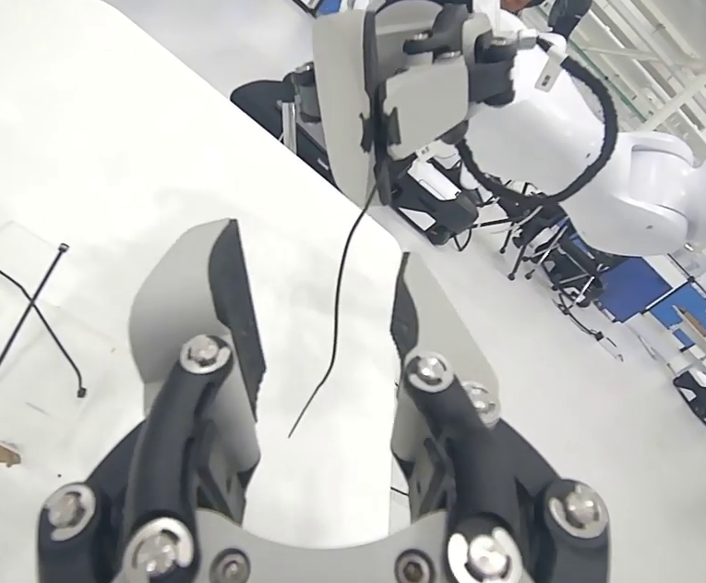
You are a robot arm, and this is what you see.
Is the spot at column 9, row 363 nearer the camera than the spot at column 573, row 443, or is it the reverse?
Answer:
The spot at column 9, row 363
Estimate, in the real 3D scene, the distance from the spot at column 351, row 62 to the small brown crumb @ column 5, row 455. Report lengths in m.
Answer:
0.236 metres
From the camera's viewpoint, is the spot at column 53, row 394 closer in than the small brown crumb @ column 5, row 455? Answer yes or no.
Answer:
No
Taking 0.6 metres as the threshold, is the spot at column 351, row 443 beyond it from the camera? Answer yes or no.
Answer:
No
